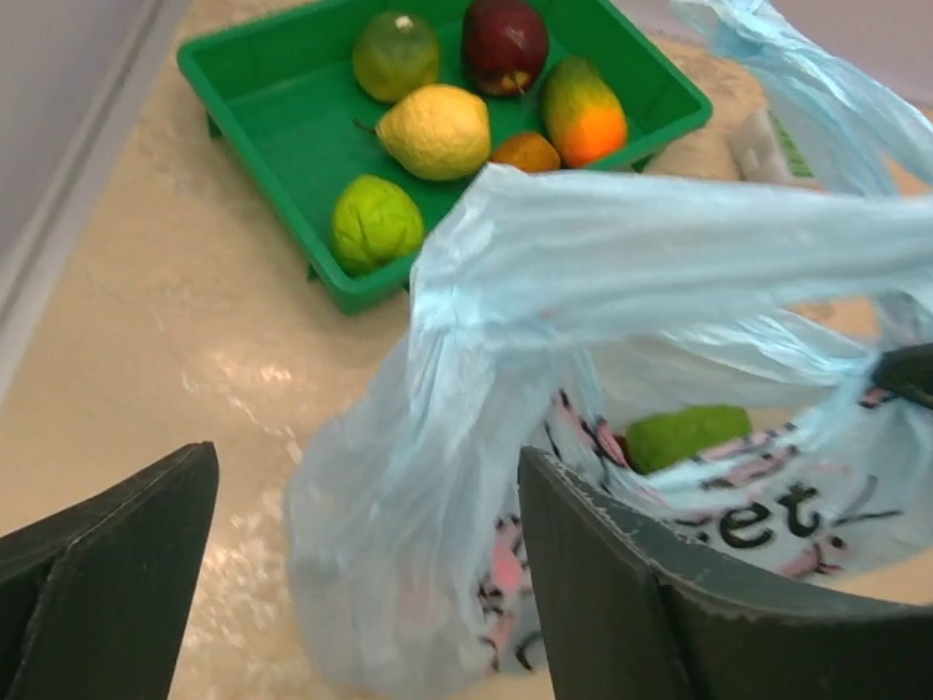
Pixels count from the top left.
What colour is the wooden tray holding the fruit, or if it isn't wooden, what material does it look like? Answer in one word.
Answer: Plastic
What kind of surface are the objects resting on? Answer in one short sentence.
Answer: They are resting on a shiny beige surface.
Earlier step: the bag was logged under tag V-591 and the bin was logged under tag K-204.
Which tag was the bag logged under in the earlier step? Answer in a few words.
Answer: Tag V-591
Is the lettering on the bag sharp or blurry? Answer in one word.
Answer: Blurry
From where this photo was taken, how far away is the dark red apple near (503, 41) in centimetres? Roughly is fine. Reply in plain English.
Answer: From the viewpoint of this photo, the dark red apple near (503, 41) is 51 centimetres away.
